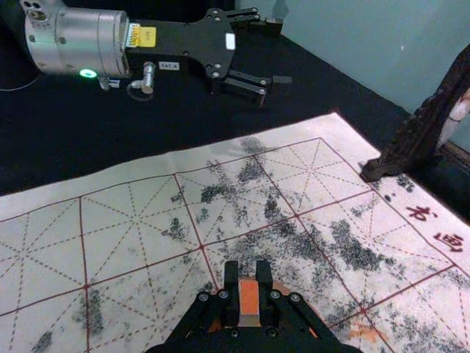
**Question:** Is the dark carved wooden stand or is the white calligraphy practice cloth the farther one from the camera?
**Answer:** dark carved wooden stand

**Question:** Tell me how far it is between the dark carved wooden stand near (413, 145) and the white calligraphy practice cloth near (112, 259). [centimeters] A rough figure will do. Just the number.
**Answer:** 32

